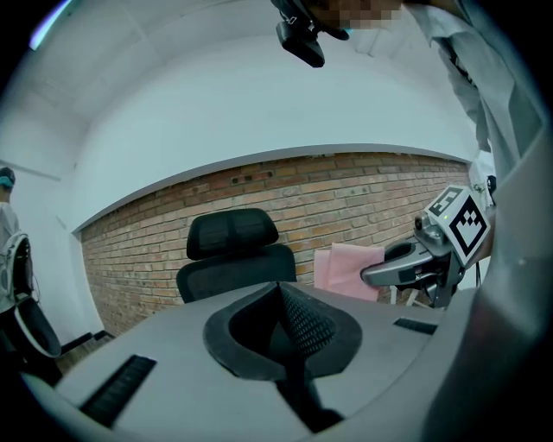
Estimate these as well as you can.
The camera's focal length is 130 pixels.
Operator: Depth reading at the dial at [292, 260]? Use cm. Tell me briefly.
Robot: This photo doesn't show any dial.
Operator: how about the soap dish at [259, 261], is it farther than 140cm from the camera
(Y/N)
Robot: I don't see the soap dish anywhere in the frame.
Operator: Point to a chair, then give the depth in cm.
Robot: [237, 260], 58.2cm
